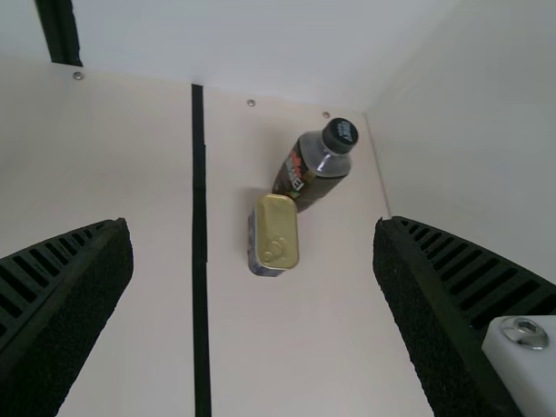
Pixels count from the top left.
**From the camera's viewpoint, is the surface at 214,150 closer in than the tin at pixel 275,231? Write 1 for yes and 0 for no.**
0

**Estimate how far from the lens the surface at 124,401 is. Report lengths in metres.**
0.361

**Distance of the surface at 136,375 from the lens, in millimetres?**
374

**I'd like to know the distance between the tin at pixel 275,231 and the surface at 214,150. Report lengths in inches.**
6.5

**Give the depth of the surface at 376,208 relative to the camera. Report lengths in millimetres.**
589

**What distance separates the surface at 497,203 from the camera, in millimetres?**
418

